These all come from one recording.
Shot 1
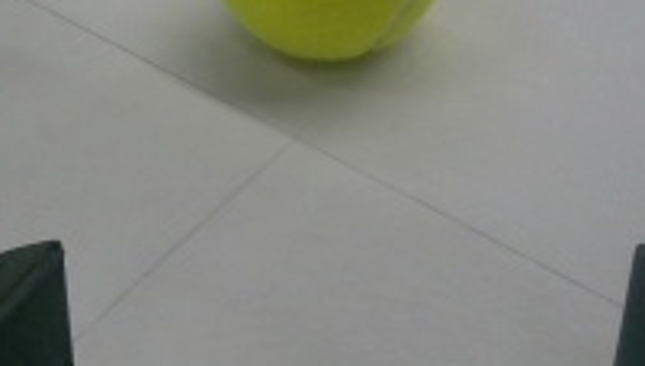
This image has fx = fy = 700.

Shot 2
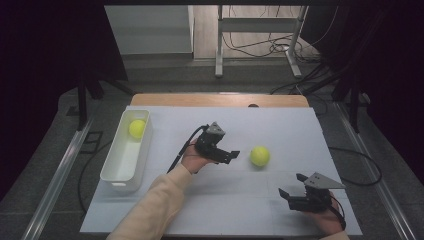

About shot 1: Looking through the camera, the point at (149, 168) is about 0.17 m away.
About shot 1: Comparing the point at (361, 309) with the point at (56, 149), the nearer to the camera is the point at (361, 309).
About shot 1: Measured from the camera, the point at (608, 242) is 0.17 m away.
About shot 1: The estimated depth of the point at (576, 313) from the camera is 0.15 m.
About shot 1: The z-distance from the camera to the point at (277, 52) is 0.21 m.
